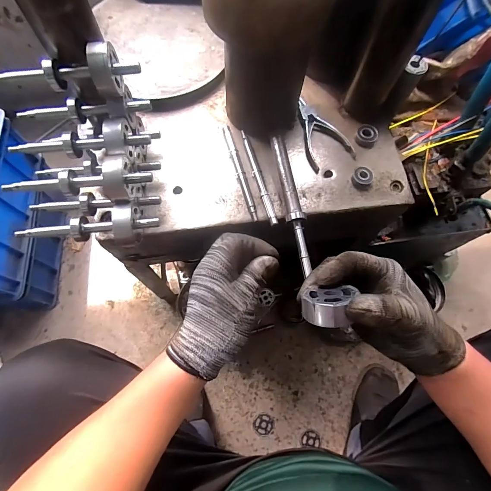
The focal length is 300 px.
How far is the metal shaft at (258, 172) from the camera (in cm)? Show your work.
Edge pixels: (242, 131), (274, 225)
Actual size parallel to the image plane: about 14.6 cm
Size in pixels = sqrt((274 - 242)^2 + (225 - 131)^2) = 99 px
Depth = focal length * actual size / size in pixels = 300 * 14.6 / 99 = 44.2 cm
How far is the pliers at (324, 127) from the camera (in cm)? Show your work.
Edge pixels: (300, 97), (355, 158)
Actual size parallel to the image plane: about 12.9 cm
Size in pixels = sqrt((355 - 300)^2 + (158 - 97)^2) = 82 px
Depth = focal length * actual size / size in pixels = 300 * 12.9 / 82 = 47.2 cm
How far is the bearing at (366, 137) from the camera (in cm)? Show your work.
Edge pixels: (366, 124), (366, 148)
Actual size parallel to the image plane: about 3.8 cm
Size in pixels = 148 - 124 = 24 px
Depth = focal length * actual size / size in pixels = 300 * 3.8 / 24 = 47.5 cm
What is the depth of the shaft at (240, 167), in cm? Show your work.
Edge pixels: (225, 125), (255, 221)
Actual size parallel to the image plane: about 14.8 cm
Size in pixels = sqrt((255 - 225)^2 + (221 - 125)^2) = 101 px
Depth = focal length * actual size / size in pixels = 300 * 14.8 / 101 = 44.0 cm
